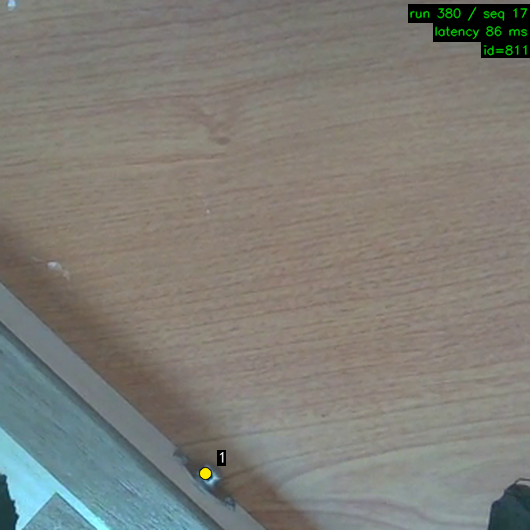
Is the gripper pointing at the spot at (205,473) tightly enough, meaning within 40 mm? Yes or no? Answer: no
